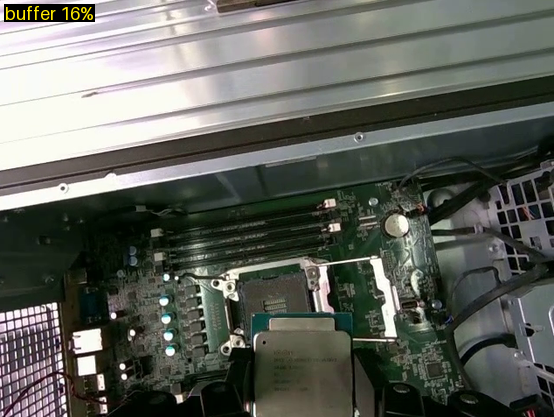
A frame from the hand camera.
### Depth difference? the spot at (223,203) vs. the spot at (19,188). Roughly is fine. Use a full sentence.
The spot at (223,203) sits deeper in the scene than the spot at (19,188), by 5 inches.

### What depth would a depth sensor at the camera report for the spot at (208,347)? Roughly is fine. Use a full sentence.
From where the picture was taken, the spot at (208,347) is about 11 inches away.

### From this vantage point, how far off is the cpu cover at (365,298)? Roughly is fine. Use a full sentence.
Relative to the camera, the cpu cover at (365,298) sits at a depth of 11 inches.

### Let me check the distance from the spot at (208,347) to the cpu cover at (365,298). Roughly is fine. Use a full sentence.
The straight-line distance between the spot at (208,347) and the cpu cover at (365,298) is 5 inches.

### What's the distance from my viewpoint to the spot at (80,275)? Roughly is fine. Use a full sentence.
The distance between the camera and the spot at (80,275) comes out to 11 inches.

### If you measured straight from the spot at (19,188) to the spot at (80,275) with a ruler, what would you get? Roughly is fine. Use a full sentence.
The spot at (19,188) and the spot at (80,275) are 6 inches apart.

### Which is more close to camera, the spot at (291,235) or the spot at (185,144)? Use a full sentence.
Depth-wise, of the spot at (291,235) and the spot at (185,144), the nearer is the spot at (185,144).

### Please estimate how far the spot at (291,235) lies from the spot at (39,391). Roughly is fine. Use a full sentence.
Taking depth into account, the spot at (291,235) and the spot at (39,391) are 8 inches apart.

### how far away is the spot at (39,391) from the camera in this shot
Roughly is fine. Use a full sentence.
The estimated depth of the spot at (39,391) from the camera is 9 inches.

